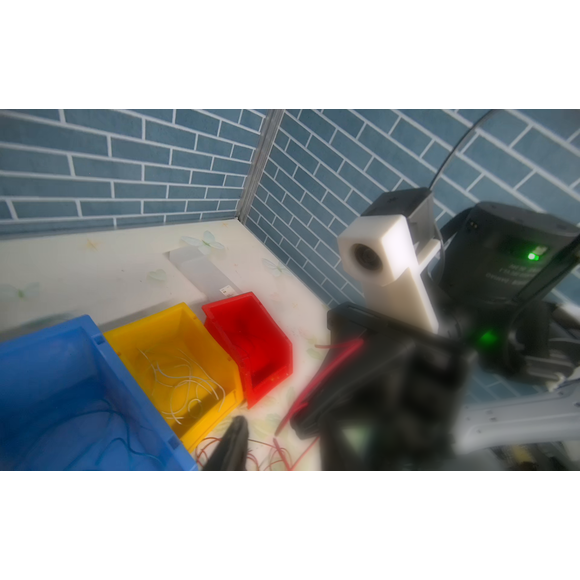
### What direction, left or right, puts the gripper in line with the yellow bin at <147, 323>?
Left.

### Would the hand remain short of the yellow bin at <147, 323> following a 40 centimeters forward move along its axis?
No.

